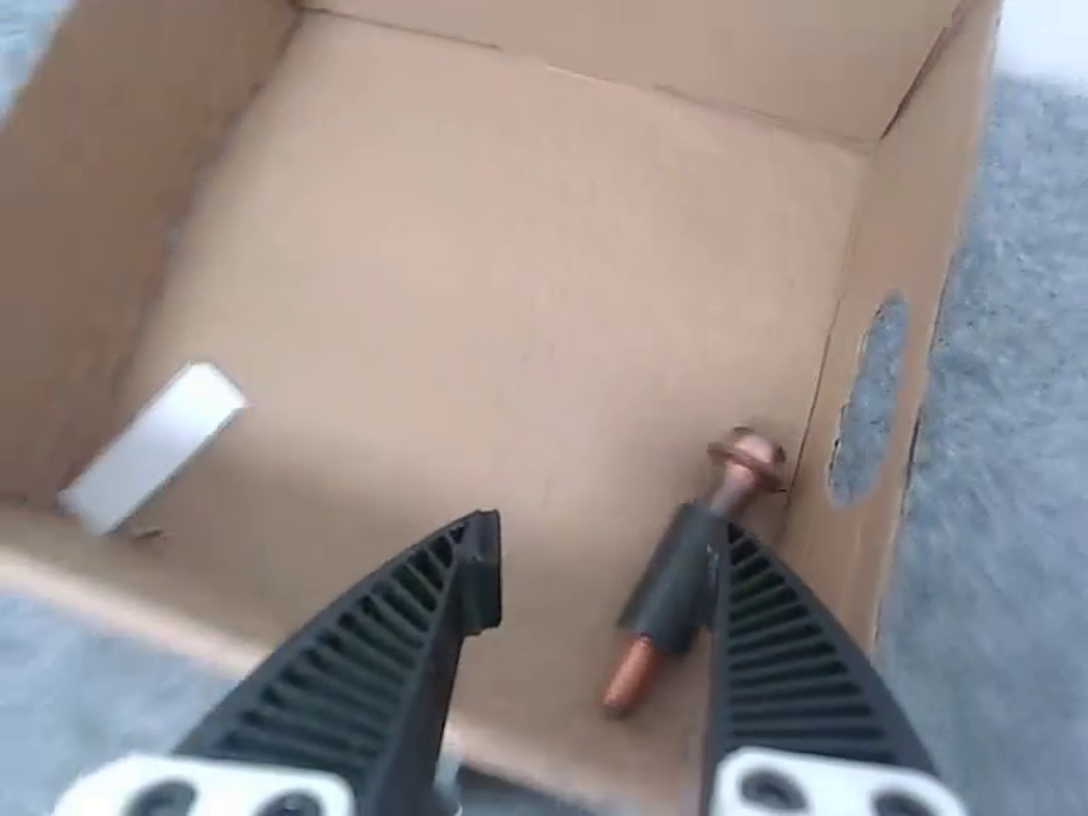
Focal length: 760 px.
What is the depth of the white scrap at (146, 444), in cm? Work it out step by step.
Actual size: about 2.0 cm
Edge pixels: (128, 425), (176, 476)
Size in the image = sqrt((176 - 128)^2 + (476 - 425)^2) = 70 px
Distance = focal length * actual size / size in the image = 760 * 2.0 / 70 = 21.7 cm
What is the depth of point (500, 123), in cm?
22.9
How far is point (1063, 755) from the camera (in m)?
0.185
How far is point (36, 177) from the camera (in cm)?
17.2
